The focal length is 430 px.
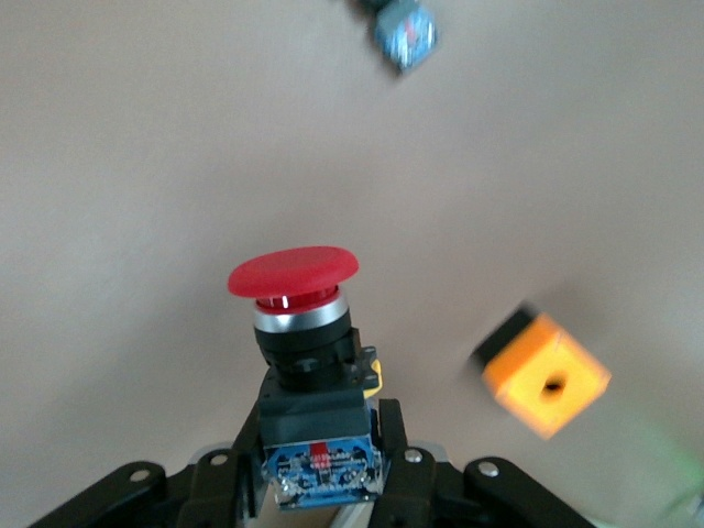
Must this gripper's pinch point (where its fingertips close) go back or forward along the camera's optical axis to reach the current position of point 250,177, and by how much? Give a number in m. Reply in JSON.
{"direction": "forward", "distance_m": 0.180}

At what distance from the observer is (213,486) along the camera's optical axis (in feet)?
0.34

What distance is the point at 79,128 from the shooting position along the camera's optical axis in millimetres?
318

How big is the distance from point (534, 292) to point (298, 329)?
338 millimetres

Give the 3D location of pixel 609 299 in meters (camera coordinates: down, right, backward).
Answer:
(0.034, 0.254, -0.420)

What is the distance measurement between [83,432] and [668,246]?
0.59 meters

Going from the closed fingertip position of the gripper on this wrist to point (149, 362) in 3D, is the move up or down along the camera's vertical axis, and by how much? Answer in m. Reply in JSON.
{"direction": "down", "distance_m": 0.030}

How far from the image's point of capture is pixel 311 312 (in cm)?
12.8

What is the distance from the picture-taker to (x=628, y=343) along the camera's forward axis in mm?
442

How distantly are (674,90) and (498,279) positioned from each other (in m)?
0.21

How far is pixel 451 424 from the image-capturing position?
454 millimetres

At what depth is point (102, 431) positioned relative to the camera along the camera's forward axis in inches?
16.25

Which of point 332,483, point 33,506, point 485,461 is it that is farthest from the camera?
point 33,506

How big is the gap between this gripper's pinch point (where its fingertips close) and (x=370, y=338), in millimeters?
244

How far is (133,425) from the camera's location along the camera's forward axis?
1.358ft

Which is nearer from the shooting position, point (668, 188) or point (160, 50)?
point (160, 50)

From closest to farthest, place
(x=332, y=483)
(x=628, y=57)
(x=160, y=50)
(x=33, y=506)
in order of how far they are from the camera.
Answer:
(x=332, y=483)
(x=160, y=50)
(x=628, y=57)
(x=33, y=506)

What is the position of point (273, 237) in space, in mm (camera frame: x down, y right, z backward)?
(-24, -69, -363)

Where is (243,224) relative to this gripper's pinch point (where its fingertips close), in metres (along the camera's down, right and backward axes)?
(-0.094, -0.082, -0.193)

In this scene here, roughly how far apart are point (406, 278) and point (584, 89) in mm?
215

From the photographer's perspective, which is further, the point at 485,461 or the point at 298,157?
the point at 298,157

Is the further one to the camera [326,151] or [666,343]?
[666,343]

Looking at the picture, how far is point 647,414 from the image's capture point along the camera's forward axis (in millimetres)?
480

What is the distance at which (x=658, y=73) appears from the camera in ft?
1.14

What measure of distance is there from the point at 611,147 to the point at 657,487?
43.7 centimetres

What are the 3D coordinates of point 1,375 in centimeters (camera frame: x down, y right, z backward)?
(9.9, -31.8, -38.1)

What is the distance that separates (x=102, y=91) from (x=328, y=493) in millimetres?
321
